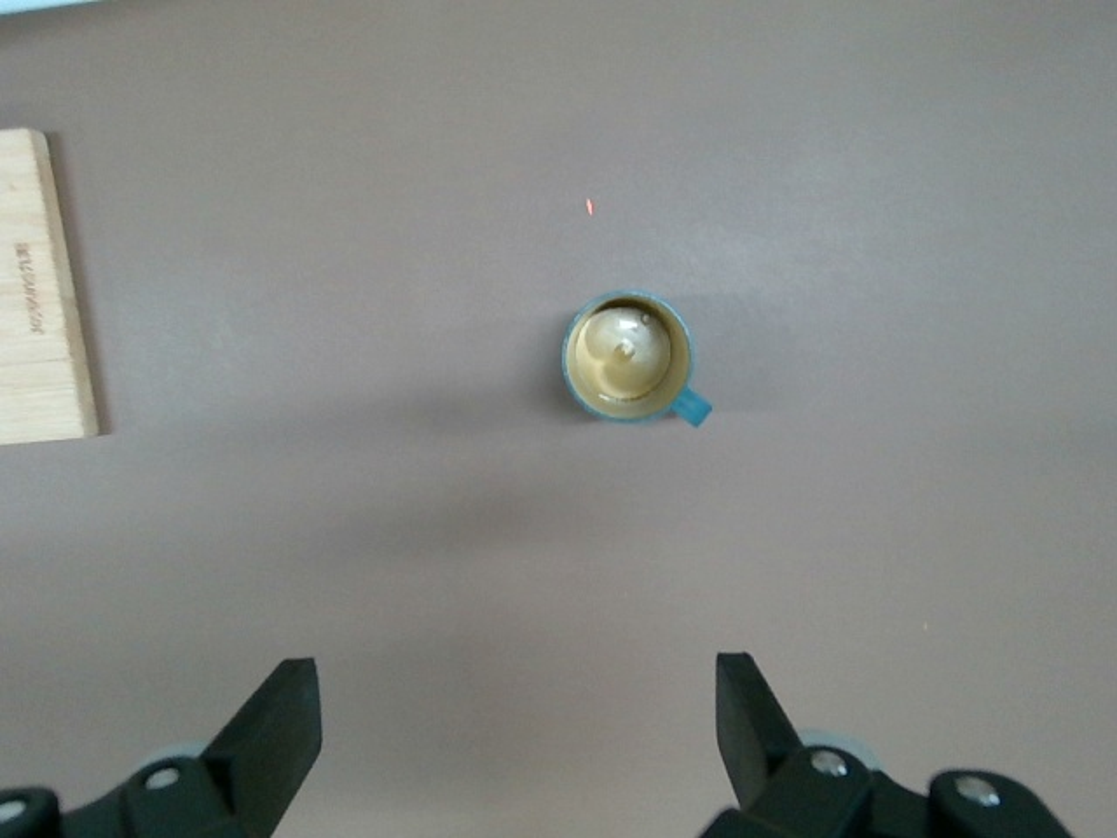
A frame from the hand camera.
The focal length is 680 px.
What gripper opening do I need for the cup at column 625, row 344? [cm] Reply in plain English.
Width-wise, the cup at column 625, row 344 comes in at 9.2 centimetres.
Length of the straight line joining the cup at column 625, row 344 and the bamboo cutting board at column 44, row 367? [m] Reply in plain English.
The 3D distance between the cup at column 625, row 344 and the bamboo cutting board at column 44, row 367 comes to 0.456 metres.
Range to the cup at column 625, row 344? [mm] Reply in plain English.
The distance between the lens and the cup at column 625, row 344 is 505 millimetres.
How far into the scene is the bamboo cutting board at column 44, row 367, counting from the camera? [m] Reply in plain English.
From the lens, the bamboo cutting board at column 44, row 367 is about 0.526 metres away.
